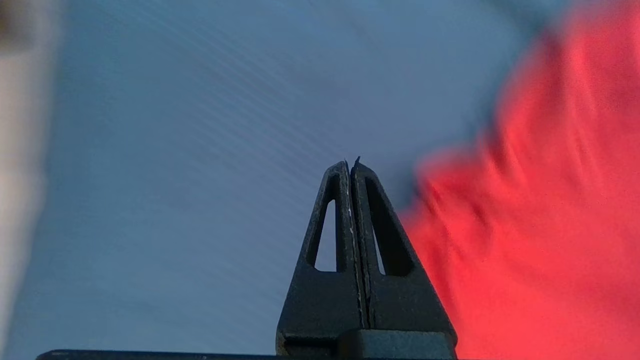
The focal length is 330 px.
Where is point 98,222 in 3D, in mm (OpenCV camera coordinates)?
(-155, 26, 224)

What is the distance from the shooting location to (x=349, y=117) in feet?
0.841

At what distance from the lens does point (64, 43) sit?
0.233 metres

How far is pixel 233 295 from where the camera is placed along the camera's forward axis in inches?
9.08

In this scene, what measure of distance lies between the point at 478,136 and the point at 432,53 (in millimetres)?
78

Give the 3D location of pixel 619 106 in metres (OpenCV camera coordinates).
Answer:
(0.247, -0.066, 0.267)

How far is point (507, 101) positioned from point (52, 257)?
363 mm

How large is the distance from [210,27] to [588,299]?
377 millimetres

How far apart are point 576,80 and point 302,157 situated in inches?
9.18

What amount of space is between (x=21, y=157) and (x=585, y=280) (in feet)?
1.455

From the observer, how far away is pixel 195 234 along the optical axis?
23.5cm

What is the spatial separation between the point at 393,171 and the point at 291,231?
3.65 inches

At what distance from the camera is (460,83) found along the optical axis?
26.9cm

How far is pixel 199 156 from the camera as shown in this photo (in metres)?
0.239

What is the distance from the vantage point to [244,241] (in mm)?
238

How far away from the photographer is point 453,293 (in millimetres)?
250

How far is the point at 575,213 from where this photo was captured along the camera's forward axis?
0.868 feet

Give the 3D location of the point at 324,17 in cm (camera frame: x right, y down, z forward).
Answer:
(0.2, -13.2, 25.5)
